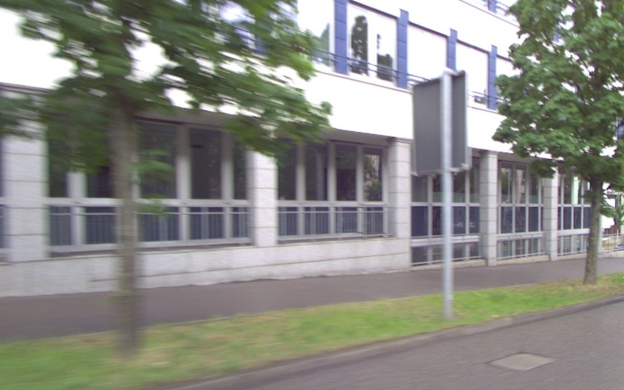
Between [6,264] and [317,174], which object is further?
[317,174]

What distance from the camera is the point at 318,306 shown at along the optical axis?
27.2ft

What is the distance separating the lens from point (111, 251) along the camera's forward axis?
1070cm

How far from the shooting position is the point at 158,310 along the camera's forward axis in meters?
8.24

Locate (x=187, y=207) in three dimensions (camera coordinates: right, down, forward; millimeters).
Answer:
(-3253, 329, 13377)

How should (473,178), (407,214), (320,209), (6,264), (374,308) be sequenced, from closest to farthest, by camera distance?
(374,308) → (6,264) → (320,209) → (407,214) → (473,178)

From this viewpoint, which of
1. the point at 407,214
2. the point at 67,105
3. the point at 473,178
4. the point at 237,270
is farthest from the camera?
the point at 473,178

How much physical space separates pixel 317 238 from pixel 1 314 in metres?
8.30

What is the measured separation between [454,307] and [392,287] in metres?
2.93

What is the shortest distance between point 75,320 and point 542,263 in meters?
17.4

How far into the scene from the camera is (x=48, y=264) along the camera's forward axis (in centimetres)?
960

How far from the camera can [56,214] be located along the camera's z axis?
32.1 ft

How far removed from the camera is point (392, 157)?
50.8 feet

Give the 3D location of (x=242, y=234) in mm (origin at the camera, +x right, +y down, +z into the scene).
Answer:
(-1963, 1090, 14344)

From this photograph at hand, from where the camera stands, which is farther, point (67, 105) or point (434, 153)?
point (434, 153)

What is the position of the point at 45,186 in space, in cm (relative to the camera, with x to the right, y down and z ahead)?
(-489, -13, 966)

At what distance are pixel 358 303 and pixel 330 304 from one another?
1.75 ft

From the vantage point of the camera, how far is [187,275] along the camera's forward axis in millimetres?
11179

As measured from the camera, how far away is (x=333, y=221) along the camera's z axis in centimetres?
1385

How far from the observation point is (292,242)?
12.8 m

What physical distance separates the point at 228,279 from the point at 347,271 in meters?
3.69

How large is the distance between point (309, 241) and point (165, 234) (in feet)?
12.3

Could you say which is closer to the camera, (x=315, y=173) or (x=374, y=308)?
(x=374, y=308)
